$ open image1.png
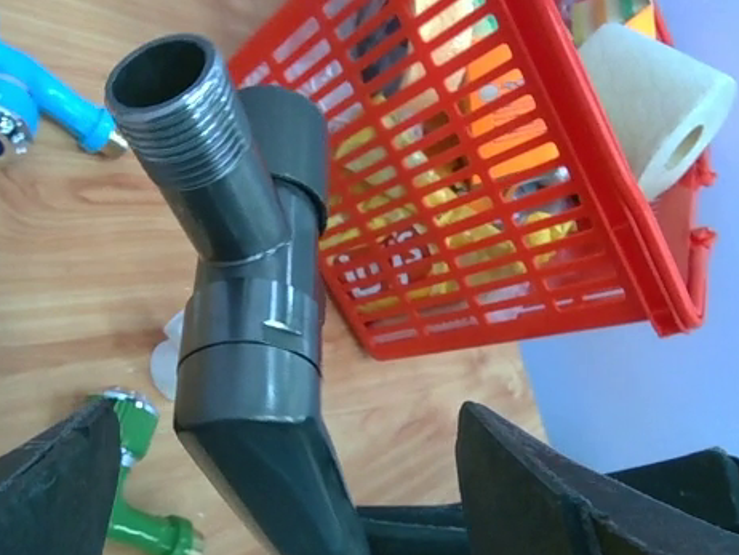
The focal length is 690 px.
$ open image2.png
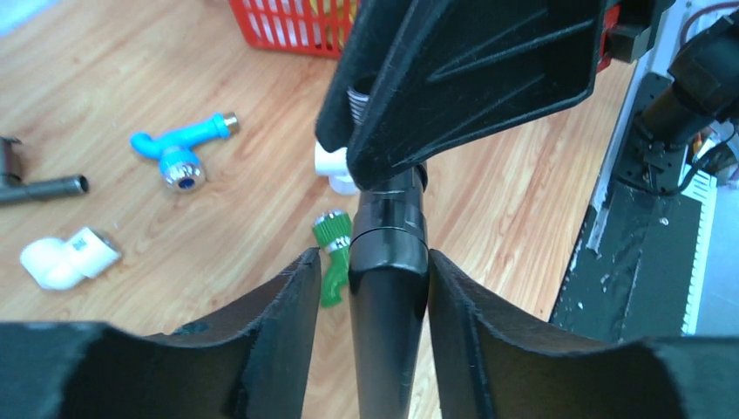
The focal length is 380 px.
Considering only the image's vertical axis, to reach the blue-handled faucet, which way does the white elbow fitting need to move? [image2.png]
Up

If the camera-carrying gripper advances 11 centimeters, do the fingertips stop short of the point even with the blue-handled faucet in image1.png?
Yes

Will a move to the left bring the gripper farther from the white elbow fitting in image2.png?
No

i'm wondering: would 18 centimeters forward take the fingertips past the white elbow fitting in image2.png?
Yes

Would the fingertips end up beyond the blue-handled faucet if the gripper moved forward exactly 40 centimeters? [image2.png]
Yes

